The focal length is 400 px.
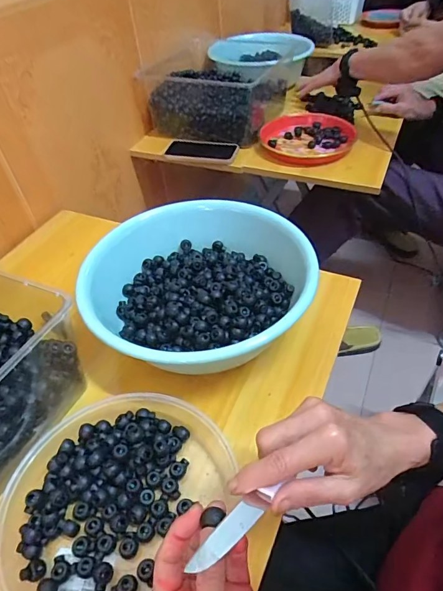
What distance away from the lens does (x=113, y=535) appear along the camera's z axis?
37.1 centimetres

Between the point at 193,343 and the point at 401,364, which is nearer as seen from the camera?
the point at 193,343

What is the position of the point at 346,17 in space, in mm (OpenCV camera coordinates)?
(491, -1085, 1599)

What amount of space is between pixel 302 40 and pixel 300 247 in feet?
2.79

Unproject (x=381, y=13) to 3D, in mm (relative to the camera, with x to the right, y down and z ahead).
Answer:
(586, -1025, 1486)

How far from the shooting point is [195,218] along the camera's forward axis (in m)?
0.63

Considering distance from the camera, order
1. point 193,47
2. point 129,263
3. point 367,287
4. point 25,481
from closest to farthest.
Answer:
point 25,481, point 129,263, point 193,47, point 367,287

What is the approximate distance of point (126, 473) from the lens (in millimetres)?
404

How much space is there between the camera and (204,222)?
24.71 inches

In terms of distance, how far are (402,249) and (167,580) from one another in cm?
142.0

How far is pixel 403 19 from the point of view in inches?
56.90

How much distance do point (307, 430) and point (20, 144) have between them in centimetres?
69.3

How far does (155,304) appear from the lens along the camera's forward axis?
0.55 meters

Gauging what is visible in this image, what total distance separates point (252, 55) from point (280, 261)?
2.562ft

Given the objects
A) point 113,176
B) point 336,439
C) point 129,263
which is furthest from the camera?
point 113,176

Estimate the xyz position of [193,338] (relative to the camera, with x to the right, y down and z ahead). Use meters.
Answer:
(-0.034, 0.055, 0.492)

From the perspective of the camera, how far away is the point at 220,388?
1.599 feet

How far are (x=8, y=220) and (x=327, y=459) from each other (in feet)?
2.24

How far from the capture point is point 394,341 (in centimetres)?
110.7

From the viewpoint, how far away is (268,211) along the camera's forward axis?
22.96 inches

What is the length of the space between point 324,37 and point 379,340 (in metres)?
1.06

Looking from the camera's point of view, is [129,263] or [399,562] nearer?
[399,562]
